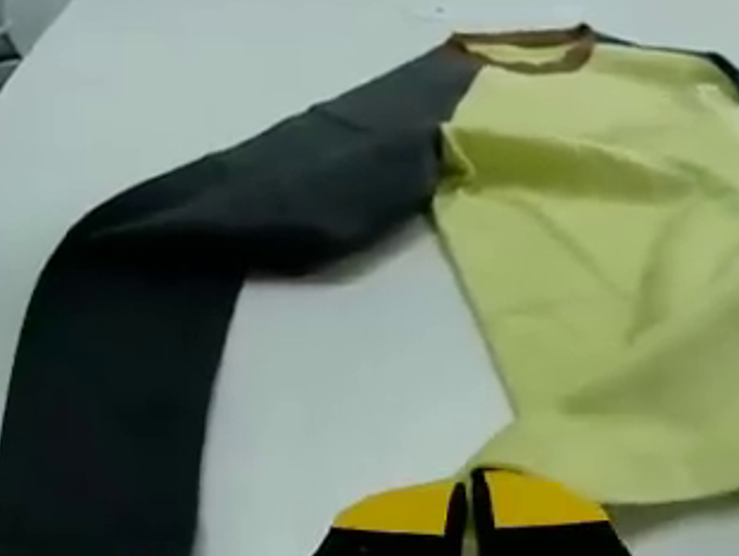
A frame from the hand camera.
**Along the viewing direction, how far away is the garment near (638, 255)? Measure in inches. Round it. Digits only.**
8

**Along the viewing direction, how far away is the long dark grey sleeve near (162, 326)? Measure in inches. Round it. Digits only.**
7

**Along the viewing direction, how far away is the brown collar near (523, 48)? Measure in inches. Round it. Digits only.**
14

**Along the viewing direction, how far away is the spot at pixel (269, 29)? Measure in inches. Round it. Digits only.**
17

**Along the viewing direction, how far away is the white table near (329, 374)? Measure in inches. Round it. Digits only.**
7

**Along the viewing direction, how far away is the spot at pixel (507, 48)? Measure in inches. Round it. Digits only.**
14

